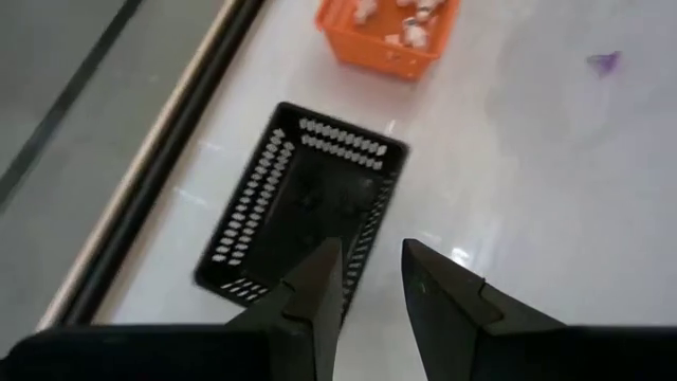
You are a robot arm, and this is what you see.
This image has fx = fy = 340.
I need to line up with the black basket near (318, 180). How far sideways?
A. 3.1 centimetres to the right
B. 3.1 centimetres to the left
B. 3.1 centimetres to the left
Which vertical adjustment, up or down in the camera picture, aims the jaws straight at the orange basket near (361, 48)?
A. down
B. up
B. up
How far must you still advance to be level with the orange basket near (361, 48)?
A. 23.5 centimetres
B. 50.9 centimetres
A. 23.5 centimetres
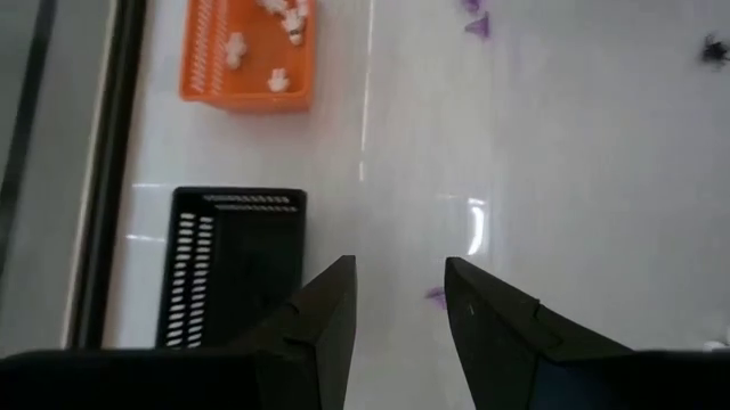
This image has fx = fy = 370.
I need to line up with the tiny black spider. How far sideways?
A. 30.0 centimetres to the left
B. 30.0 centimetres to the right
B. 30.0 centimetres to the right
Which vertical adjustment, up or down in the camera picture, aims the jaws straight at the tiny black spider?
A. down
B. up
B. up
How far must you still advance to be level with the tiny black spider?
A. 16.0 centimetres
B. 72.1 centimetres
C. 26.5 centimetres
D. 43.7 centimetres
C. 26.5 centimetres
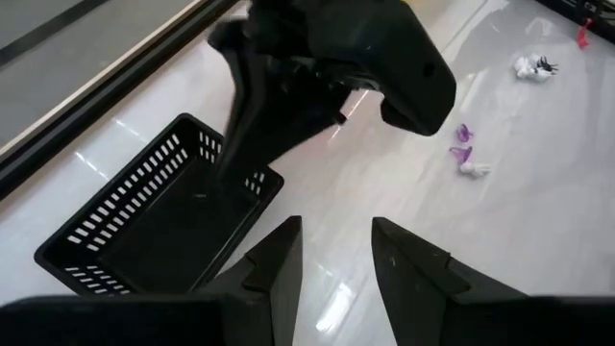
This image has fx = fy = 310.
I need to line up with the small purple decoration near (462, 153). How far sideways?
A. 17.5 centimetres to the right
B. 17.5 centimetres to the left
A. 17.5 centimetres to the right
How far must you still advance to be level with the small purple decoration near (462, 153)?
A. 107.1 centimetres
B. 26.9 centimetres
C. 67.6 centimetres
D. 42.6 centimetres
B. 26.9 centimetres
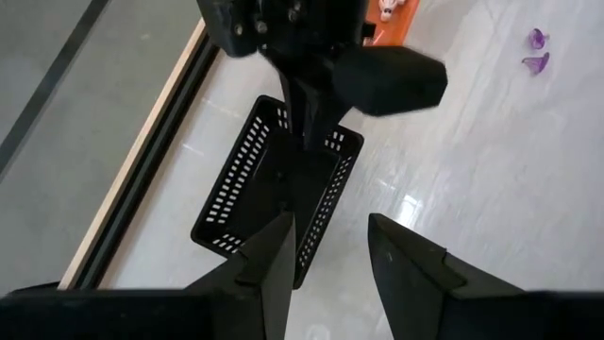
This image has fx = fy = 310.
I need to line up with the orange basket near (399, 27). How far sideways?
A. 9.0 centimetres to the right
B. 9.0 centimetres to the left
A. 9.0 centimetres to the right
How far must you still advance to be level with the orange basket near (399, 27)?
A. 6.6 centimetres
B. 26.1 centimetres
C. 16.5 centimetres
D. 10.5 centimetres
B. 26.1 centimetres
